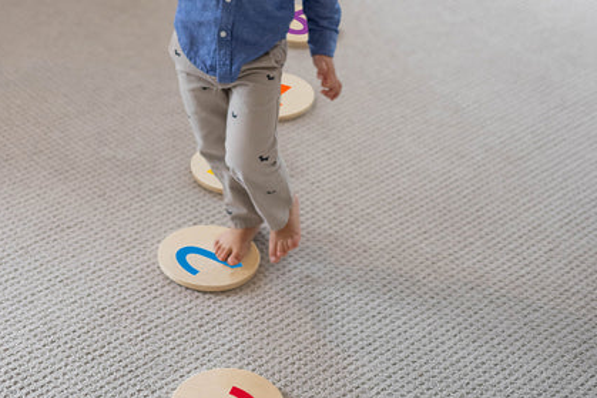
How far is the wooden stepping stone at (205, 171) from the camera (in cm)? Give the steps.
Opposite edges: (194, 153), (219, 194)
Real size: about 8.6 cm
Apparent size = sqrt((219 - 194)^2 + (194 - 153)^2) = 48 px
Focal length: about 880 px
Depth = focal length * real size / apparent size = 880 * 8.6 / 48 = 157.7 cm
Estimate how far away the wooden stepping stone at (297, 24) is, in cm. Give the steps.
Opposite edges: (299, 6), (298, 46)
Real size: about 9.0 cm
Apparent size = sqrt((299 - 298)^2 + (46 - 6)^2) = 40 px
Depth = focal length * real size / apparent size = 880 * 9.0 / 40 = 198.0 cm
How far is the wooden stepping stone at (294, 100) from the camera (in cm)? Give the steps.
Opposite edges: (285, 72), (285, 121)
Real size: about 10.0 cm
Apparent size = 121 - 72 = 49 px
Depth = focal length * real size / apparent size = 880 * 10.0 / 49 = 179.6 cm
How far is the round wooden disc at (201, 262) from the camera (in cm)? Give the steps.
Opposite edges: (156, 257), (260, 257)
Real size: about 16.6 cm
Apparent size = 260 - 156 = 104 px
Depth = focal length * real size / apparent size = 880 * 16.6 / 104 = 140.5 cm
